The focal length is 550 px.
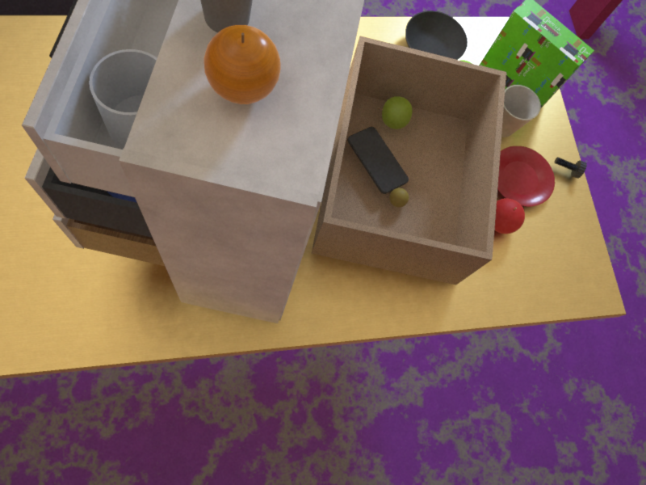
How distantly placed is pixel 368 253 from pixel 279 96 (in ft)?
1.744

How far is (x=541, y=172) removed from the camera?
1.221m

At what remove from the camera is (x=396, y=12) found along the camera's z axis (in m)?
2.401

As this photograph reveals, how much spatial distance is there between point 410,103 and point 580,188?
424 mm

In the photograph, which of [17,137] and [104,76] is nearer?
[104,76]

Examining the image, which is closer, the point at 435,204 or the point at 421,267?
the point at 421,267

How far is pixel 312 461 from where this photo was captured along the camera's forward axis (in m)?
1.752

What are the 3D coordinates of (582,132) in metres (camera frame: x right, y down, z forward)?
(1.096, -0.465, 2.329)

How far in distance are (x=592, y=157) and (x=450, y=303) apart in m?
1.549

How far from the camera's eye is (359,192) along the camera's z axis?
1.148 m

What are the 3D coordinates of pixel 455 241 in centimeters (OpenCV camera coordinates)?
(27.3, -0.3, 114.2)

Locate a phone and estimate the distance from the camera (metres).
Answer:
(378, 160), 1.147 metres

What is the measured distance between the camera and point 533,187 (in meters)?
1.211

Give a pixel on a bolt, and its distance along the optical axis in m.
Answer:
(574, 167), 1.219 m

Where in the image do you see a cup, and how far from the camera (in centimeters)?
(519, 107), 122.9 centimeters

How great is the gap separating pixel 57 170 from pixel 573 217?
40.61 inches

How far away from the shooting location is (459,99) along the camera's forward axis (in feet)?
3.874

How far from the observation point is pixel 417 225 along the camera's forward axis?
44.99 inches

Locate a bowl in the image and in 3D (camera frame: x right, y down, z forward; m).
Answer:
(436, 34), at (0.270, -0.495, 1.313)

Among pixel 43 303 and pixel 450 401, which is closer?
pixel 43 303

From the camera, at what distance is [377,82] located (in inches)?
46.36
